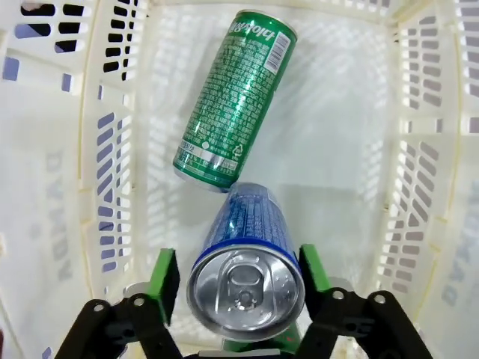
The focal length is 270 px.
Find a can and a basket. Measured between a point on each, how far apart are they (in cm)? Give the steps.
Can: pixel (253, 55), depth ~ 17.0 cm
Basket: pixel (367, 145), depth ~ 22.3 cm
Gap across the image ~ 11.8 cm
Depth gap = 22.3 - 17.0 = 5.3 cm
Total distance = sqrt(gap across the image**2 + depth gap**2) = sqrt(11.8**2 + 5.3**2) = 12.9 cm
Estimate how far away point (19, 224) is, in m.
0.09
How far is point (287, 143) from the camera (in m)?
0.23
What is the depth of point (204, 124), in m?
0.18
